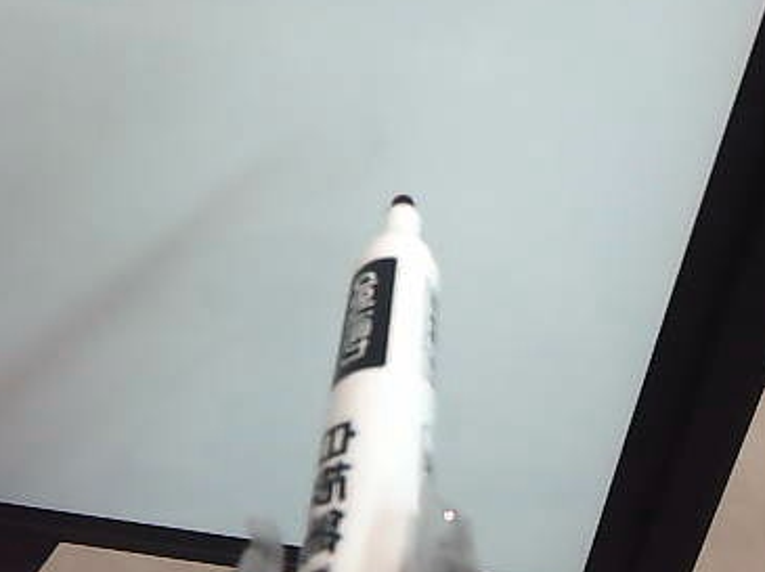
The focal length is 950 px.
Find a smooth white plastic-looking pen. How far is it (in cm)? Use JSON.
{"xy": [374, 462], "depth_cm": 11.2}
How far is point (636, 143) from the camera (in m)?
0.302
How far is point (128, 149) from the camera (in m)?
0.306
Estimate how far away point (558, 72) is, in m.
0.292
